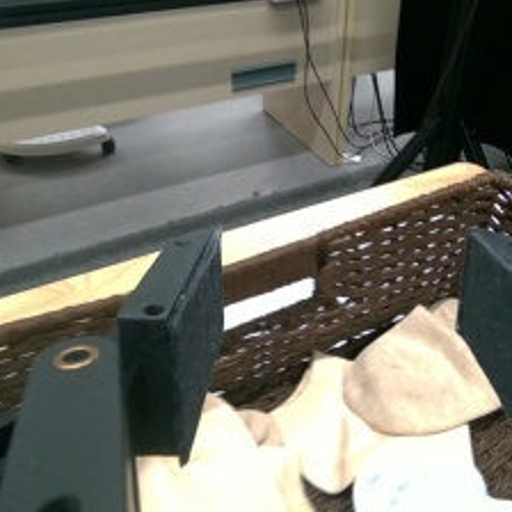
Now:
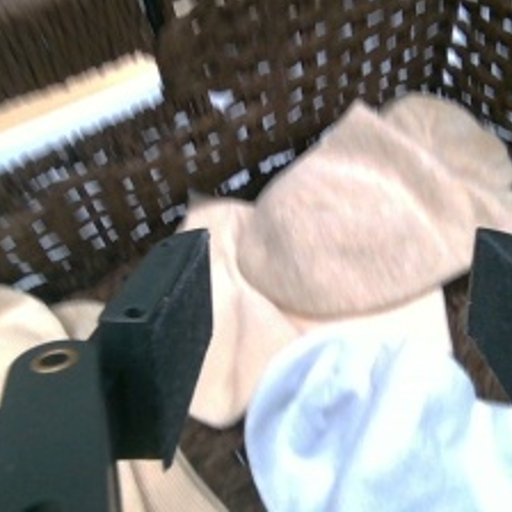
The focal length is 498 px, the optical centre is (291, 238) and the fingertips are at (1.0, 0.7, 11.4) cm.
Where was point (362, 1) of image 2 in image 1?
[424, 250]
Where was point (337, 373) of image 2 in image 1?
[402, 466]
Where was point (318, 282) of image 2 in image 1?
[393, 412]
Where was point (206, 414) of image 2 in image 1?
[323, 485]
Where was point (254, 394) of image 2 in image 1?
[356, 477]
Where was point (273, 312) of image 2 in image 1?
[365, 428]
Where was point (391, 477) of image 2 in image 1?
out of view
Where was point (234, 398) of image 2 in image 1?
[342, 477]
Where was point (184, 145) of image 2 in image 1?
[320, 323]
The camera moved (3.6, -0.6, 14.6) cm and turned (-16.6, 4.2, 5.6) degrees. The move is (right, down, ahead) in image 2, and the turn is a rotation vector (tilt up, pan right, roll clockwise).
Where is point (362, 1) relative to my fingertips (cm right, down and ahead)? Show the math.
Match in image 1: (424, 250)
Lens distortion: small
Corrected for the turn = (424, 250) rotated by (16.6, -4.2, -5.6) degrees = (383, 92)
Shift in y = 92 - 1 = 91 px
Pixels from centre = 92 - 238 = -146 px
Depth = (focal length × move down - pixels from centre × move ahead) / shift = (498 × (-0.6) - (-146) × 14.6) / 91 = (-298.8 - (-2131.6)) / 91 = 1832.8 / 91 = 20.1 cm
Right of the camera = (x - centre x) × depth / focal length = (362 - 291) × 20.1 / 498 = 2.9 cm
Down from the camera = (y - centre y) × depth / focal length = (1 - 238) × 20.1 / 498 = -9.6 cm
From the fingertips = (right, down, depth) - fingertips = (2.9, -9.6, 20.1) - (1.0, 0.7, 11.4) = (1.9, -10.3, 8.7) cm
Would the fingertips close on that exact spot? no
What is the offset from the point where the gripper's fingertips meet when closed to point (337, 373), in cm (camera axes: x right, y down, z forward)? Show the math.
Match in image 1: (402, 466)
Lens distortion: small
Corrected for the turn = (402, 466) rotated by (16.6, -4.2, -5.6) degrees = (370, 297)
Shift in y = 297 - 373 = -76 px
Pixels from centre = 297 - 238 = 59 px
Depth = (focal length × move down - pixels from centre × move ahead) / shift = (498 × (-0.6) - 59 × 14.6) / (-76) = (-298.8 - 861.4) / (-76) = -1160.2 / (-76) = 15.3 cm
Right of the camera = (x - centre x) × depth / focal length = (337 - 291) × 15.3 / 498 = 1.4 cm
Down from the camera = (y - centre y) × depth / focal length = (373 - 238) × 15.3 / 498 = 4.1 cm
From the fingertips = (right, down, depth) - fingertips = (1.4, 4.1, 15.3) - (1.0, 0.7, 11.4) = (0.4, 3.4, 3.9) cm
Would the fingertips close on that exact spot? no
